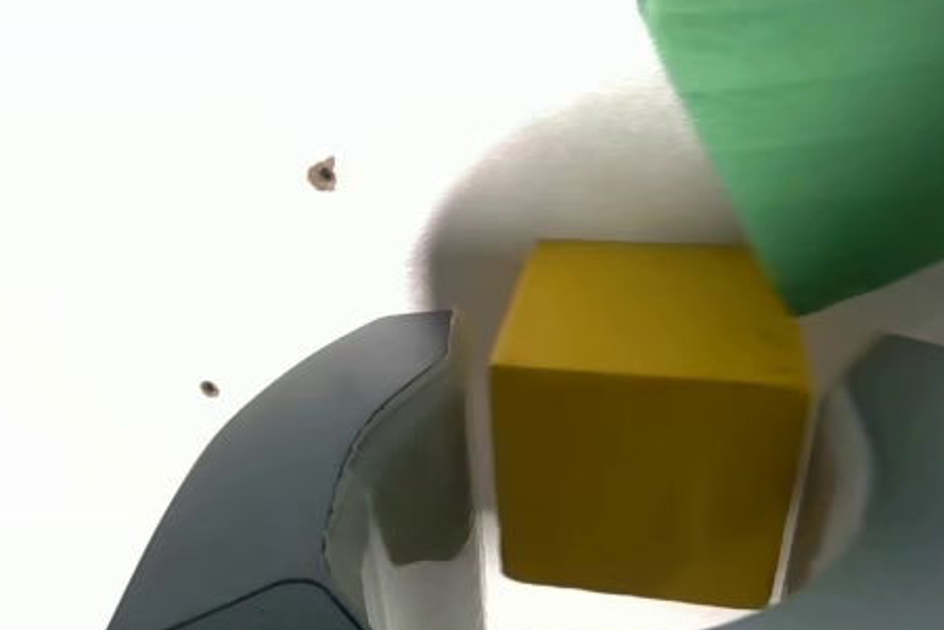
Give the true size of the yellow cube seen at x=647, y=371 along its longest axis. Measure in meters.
close to 0.054 m
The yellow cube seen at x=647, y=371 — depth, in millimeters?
Around 99 mm.
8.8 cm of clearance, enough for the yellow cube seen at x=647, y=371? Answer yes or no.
Yes
